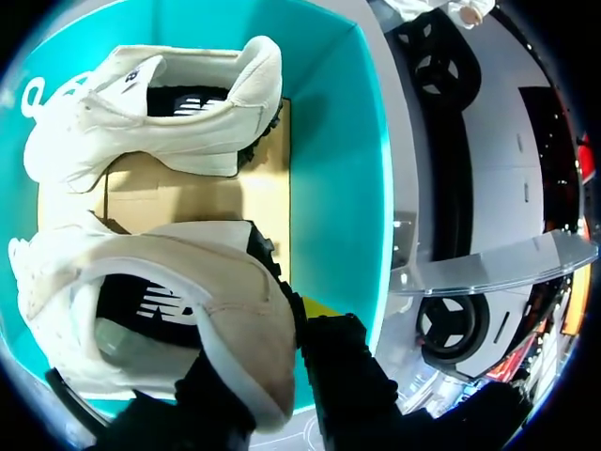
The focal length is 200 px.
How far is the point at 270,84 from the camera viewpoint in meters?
0.094

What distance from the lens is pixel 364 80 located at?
0.103m

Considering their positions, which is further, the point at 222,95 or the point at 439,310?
the point at 439,310

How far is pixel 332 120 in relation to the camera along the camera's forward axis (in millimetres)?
143

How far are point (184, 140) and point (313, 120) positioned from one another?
118 mm

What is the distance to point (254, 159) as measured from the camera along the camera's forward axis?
0.676 feet

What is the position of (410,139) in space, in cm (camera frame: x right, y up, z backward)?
(24.3, 17.8, -33.5)

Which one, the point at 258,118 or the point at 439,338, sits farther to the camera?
the point at 439,338

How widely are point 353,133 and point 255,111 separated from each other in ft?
0.220

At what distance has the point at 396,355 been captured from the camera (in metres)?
1.683

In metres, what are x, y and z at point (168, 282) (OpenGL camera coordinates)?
(-0.051, -0.023, -0.067)

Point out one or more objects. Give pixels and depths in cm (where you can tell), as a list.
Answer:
- teal shoebox (343,169): 13.7 cm
- pale shoe (142,283)

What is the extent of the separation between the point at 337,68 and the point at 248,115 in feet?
0.306

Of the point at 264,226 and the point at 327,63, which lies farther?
the point at 264,226

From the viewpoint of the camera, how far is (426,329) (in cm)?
166.9

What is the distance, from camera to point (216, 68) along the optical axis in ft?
0.362

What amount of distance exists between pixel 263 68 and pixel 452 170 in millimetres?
2248

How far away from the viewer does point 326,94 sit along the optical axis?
0.484ft
